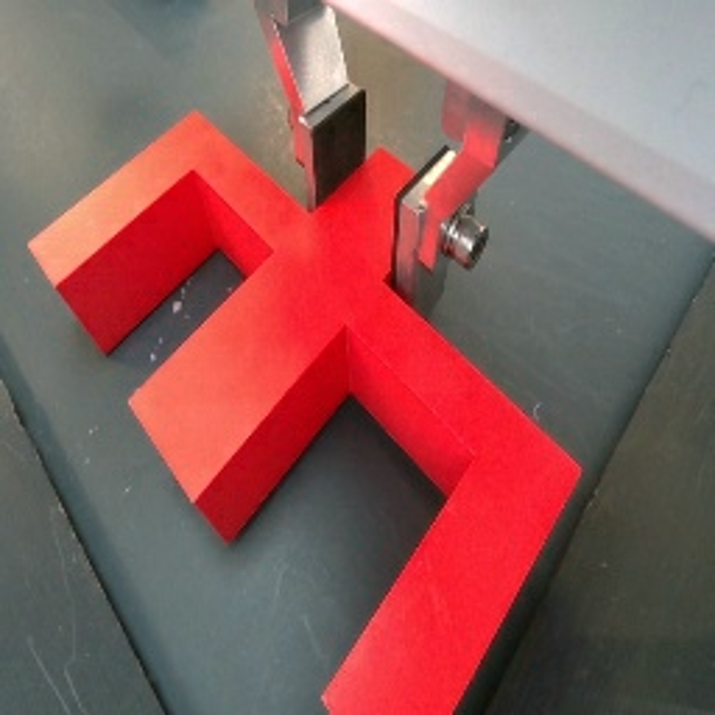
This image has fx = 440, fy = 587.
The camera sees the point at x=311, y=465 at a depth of 5.6 in.
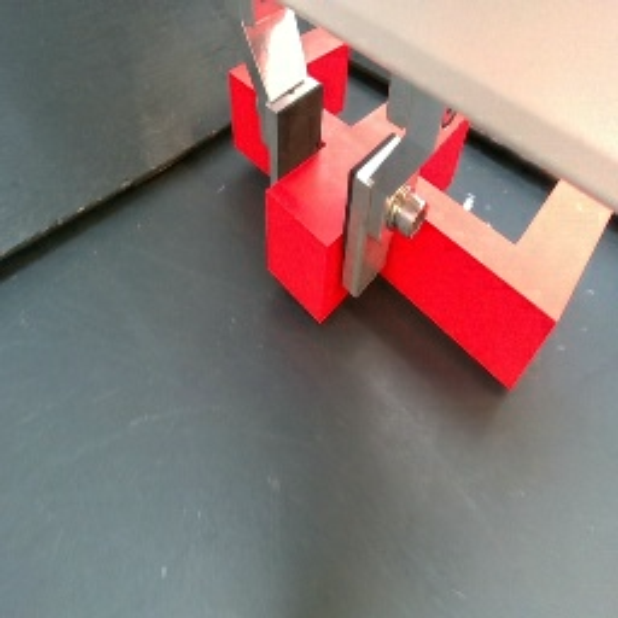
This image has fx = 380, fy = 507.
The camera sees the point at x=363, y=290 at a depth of 6.4 in.
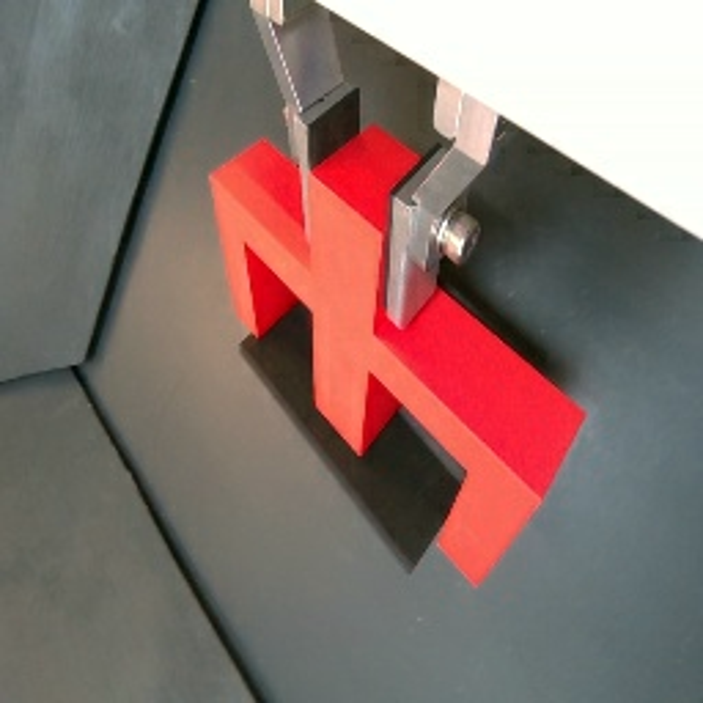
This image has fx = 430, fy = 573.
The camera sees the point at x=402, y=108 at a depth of 8.6 in.
